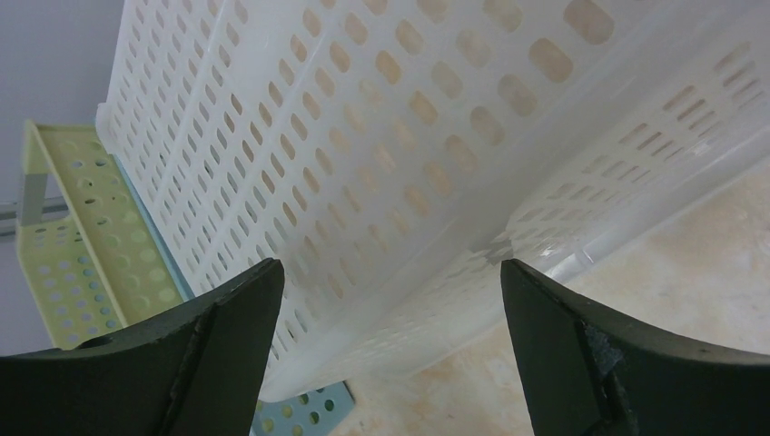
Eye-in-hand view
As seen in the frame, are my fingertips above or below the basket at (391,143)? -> below
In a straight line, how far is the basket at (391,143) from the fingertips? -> 5.3 cm
